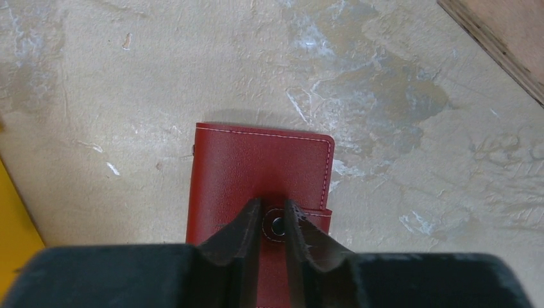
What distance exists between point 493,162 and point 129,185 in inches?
8.88

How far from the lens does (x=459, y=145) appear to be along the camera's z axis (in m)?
0.173

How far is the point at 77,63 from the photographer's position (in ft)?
0.503

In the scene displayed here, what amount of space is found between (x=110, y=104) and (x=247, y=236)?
0.401 feet

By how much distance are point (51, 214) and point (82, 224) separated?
0.019 m

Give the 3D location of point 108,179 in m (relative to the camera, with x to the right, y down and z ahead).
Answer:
(-0.100, 0.013, 0.163)

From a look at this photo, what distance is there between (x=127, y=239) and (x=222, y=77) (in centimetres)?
11.3

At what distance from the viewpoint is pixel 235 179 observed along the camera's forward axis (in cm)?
14.7

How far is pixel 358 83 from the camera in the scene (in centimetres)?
16.4

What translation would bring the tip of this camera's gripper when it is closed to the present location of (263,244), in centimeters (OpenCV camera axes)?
(-0.5, 2.0, 0.0)

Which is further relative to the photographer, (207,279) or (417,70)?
(417,70)

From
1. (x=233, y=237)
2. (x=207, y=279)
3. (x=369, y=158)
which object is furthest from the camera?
(x=369, y=158)

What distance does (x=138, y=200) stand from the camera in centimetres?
16.5

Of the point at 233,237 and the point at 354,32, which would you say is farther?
the point at 354,32

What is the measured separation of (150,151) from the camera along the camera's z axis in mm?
162

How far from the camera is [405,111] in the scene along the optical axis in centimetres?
16.8

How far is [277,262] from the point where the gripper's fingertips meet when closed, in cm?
2.9

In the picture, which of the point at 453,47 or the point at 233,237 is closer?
the point at 233,237

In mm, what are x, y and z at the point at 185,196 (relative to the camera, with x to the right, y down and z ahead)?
(-55, 23, 167)

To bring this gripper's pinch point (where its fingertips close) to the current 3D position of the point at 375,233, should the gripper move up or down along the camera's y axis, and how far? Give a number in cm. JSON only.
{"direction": "down", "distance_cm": 2.2}

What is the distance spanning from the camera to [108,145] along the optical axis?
160mm

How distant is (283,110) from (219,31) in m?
0.057

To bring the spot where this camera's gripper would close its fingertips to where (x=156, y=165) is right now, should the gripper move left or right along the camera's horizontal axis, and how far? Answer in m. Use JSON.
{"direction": "left", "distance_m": 0.069}

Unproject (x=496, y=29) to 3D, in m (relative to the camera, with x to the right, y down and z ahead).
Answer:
(0.126, -0.074, 0.158)

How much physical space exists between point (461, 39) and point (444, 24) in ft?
0.046

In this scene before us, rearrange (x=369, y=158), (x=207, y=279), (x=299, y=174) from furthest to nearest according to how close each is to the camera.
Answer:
(x=369, y=158) → (x=299, y=174) → (x=207, y=279)

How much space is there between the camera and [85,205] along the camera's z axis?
16.4 centimetres
